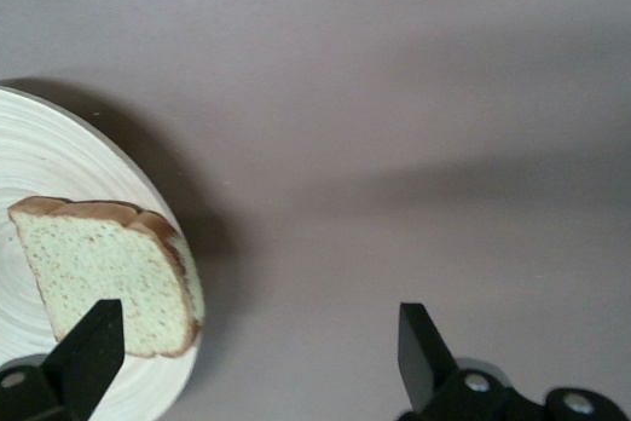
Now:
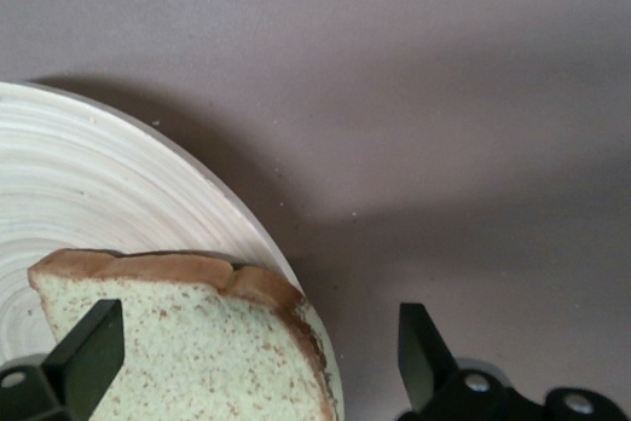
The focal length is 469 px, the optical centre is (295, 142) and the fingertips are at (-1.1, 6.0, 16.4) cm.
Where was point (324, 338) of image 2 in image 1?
[187, 258]
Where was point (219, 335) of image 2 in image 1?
[123, 253]
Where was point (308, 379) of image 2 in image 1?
[173, 281]
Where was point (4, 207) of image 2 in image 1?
out of view
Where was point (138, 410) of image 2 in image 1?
[78, 304]
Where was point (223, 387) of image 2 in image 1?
[127, 287]
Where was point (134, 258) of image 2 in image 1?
[78, 204]
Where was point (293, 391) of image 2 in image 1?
[165, 289]
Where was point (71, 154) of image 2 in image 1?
[36, 134]
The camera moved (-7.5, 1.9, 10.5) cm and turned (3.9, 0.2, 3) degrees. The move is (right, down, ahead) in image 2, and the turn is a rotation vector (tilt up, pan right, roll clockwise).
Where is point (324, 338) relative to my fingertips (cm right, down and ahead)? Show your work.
In image 1: (187, 258)
Lens distortion: small
Without the rotation = (187, 258) rotated by (-3.9, -0.2, -3) degrees = (190, 298)
Disparity in x = 190 − 324 = -134 px
Pixels from centre = 190 − 295 = -105 px
Depth = (focal length × move right − pixels from centre × move ahead) ÷ disparity = (469 × (-7.5) − (-105) × 10.5) ÷ (-134) = (-3517.5 − (-1102.5)) ÷ (-134) = -2415 ÷ (-134) = 18.0 cm
Right of the camera = (x − centre x) × depth ÷ focal length = (324 − 295) × 18.0 ÷ 469 = 1.1 cm
Down from the camera = (y − centre y) × depth ÷ focal length = (338 − 142) × 18.0 ÷ 469 = 7.5 cm
From the fingertips = (right, down, depth) − fingertips = (1.1, 7.5, 18.0) − (-1.1, 6.0, 16.4) = (2.2, 1.5, 1.6) cm
Would closing now pinch that exact spot? no
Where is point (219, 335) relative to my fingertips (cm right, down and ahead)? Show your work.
In image 1: (123, 253)
Lens distortion: small
Without the rotation = (123, 253) rotated by (-3.9, -0.2, -3) degrees = (125, 297)
Disparity in x = 125 − 219 = -94 px
Pixels from centre = 125 − 295 = -170 px
Depth = (focal length × move right − pixels from centre × move ahead) ÷ disparity = (469 × (-7.5) − (-170) × 10.5) ÷ (-94) = (-3517.5 − (-1785)) ÷ (-94) = -1732.5 ÷ (-94) = 18.4 cm
Right of the camera = (x − centre x) × depth ÷ focal length = (219 − 295) × 18.4 ÷ 469 = -3.0 cm
Down from the camera = (y − centre y) × depth ÷ focal length = (335 − 142) × 18.4 ÷ 469 = 7.6 cm
From the fingertips = (right, down, depth) − fingertips = (-3.0, 7.6, 18.4) − (-1.1, 6.0, 16.4) = (-1.9, 1.6, 2.0) cm
Would closing now pinch that exact spot? no
